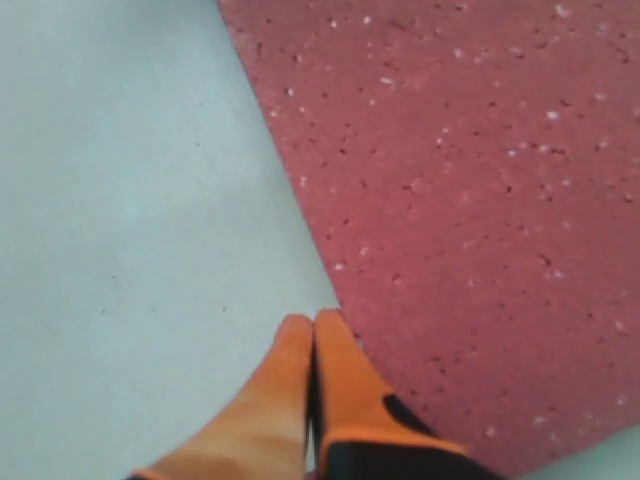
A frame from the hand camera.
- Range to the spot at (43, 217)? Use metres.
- 0.162 m.
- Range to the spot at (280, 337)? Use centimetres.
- 10.1 cm.
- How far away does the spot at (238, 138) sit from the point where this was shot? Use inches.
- 6.3 in.
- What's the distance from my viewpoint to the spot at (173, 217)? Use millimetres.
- 159 mm.
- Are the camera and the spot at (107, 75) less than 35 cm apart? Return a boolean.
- True
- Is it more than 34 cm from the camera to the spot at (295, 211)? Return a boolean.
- False
